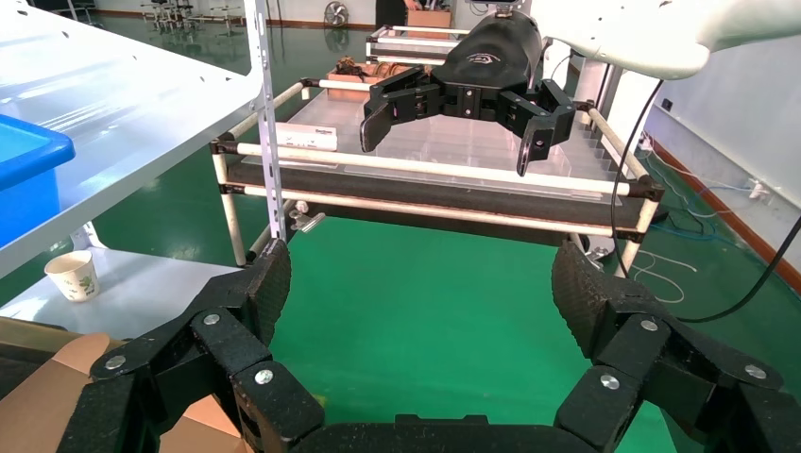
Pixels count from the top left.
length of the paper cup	0.10 metres
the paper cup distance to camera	0.76 metres
